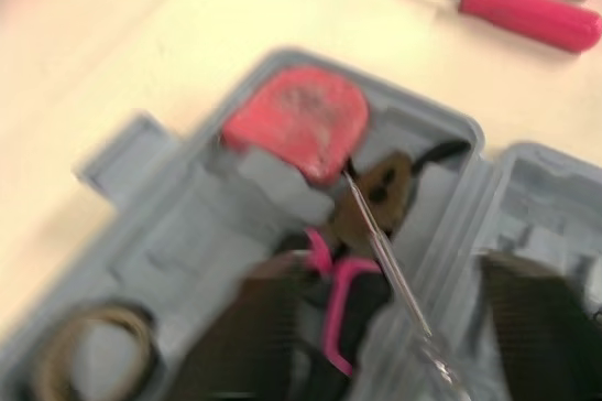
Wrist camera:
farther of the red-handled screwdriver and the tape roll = the red-handled screwdriver
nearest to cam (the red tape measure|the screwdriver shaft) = the screwdriver shaft
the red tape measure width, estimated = 5.5cm
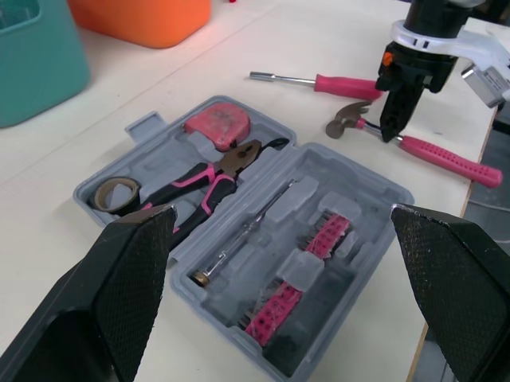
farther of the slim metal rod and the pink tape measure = the pink tape measure
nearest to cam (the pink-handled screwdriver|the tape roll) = the tape roll
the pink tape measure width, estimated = 6.1cm
